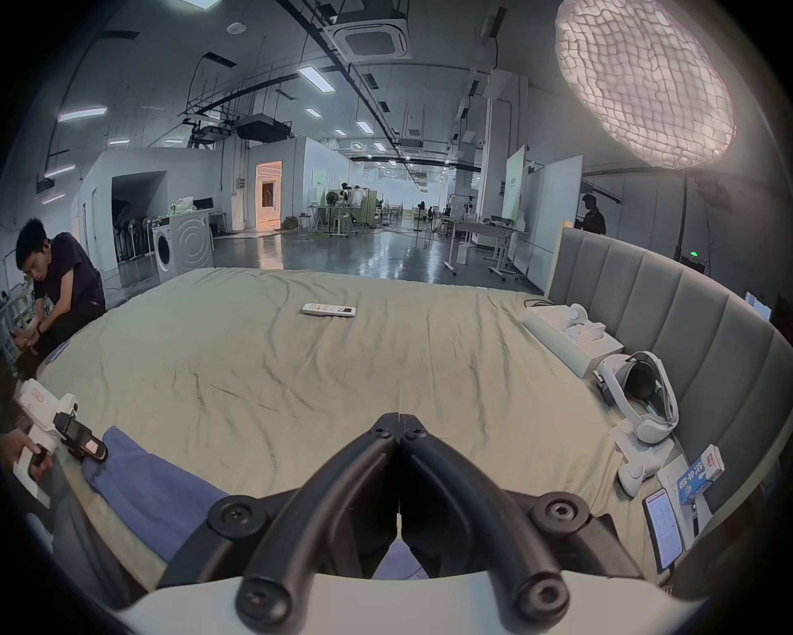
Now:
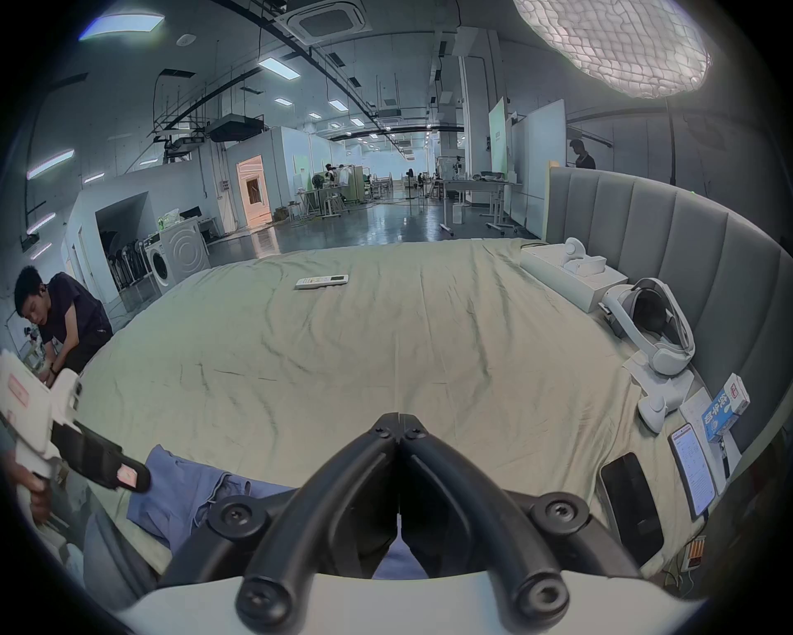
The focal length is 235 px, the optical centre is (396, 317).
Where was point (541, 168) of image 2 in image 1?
[551, 221]
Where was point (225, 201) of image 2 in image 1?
[238, 199]
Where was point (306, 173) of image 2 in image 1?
[322, 188]
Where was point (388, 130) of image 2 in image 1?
[407, 160]
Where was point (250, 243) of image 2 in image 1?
[255, 246]
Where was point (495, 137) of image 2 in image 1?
[510, 183]
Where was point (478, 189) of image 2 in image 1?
[486, 232]
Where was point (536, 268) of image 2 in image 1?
[538, 329]
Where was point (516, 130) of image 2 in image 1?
[531, 178]
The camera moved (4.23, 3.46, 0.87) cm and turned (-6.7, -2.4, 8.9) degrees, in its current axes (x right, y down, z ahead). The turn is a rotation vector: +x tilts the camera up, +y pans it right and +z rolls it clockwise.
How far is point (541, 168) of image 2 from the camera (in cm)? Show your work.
Match in image 1: (551, 221)
Lens distortion: too large to triangulate
Depth ≈ 225.6 cm
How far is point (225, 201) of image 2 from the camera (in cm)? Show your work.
Match in image 1: (238, 199)
Lens distortion: too large to triangulate
Depth ≈ 549.0 cm
